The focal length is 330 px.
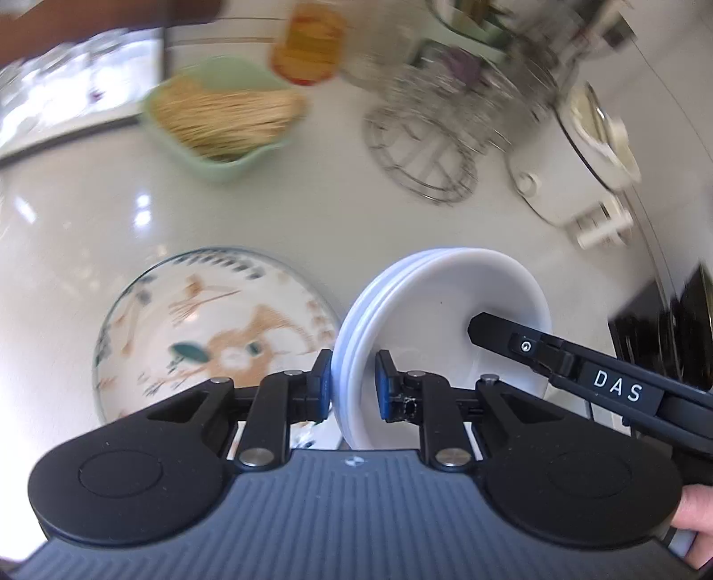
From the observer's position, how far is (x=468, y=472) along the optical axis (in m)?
0.056

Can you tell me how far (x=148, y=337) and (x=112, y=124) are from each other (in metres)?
0.252

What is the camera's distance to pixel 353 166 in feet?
1.204

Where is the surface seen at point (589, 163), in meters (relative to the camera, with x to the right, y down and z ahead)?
(0.324, -0.162, 0.360)

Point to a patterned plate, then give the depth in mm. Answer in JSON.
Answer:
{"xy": [214, 330], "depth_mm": 228}

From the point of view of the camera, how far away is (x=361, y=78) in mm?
420

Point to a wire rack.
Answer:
(424, 147)

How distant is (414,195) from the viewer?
0.387 metres

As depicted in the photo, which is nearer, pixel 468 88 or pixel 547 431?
pixel 547 431

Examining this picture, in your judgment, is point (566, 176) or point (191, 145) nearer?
point (191, 145)

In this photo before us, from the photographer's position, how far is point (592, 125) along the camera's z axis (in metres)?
0.342

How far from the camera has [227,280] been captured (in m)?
0.237

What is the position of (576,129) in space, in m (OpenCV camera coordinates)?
(0.305, -0.208, 0.354)

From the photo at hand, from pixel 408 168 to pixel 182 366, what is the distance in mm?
333

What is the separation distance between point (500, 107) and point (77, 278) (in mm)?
514

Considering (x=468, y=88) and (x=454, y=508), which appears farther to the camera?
(x=468, y=88)

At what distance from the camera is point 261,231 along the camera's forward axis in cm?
29.9

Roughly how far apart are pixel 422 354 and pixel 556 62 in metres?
0.646

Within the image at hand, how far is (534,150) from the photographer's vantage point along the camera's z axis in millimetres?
431
